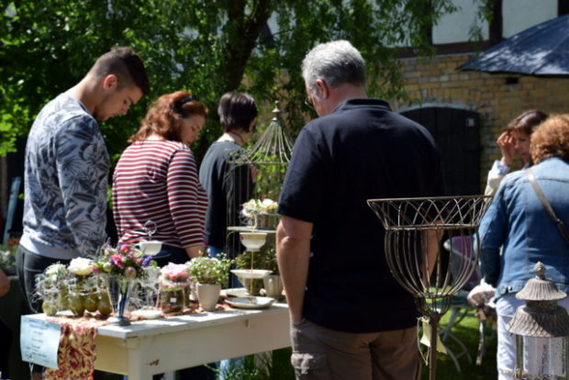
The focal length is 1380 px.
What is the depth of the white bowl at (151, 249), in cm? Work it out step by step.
Edges: (137, 245), (162, 245)
True span ~ 10.3 cm
Span in the image = 162 - 137 = 25 px
Depth = focal length * true span / span in the image = 1380 * 10.3 / 25 = 568.6 cm
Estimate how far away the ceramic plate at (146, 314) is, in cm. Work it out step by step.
Edges: (131, 314), (162, 314)
True span ~ 13.2 cm
Span in the image = 162 - 131 = 31 px
Depth = focal length * true span / span in the image = 1380 * 13.2 / 31 = 587.6 cm
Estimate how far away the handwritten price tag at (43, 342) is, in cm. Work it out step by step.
Edges: (42, 318), (42, 366)
True span ~ 19.2 cm
Span in the image = 366 - 318 = 48 px
Depth = focal length * true span / span in the image = 1380 * 19.2 / 48 = 552.0 cm
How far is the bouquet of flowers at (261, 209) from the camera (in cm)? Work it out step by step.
Edges: (241, 210), (277, 204)
True span ~ 18.1 cm
Span in the image = sqrt((277 - 241)**2 + (210 - 204)**2) = 36 px
Depth = focal length * true span / span in the image = 1380 * 18.1 / 36 = 693.8 cm
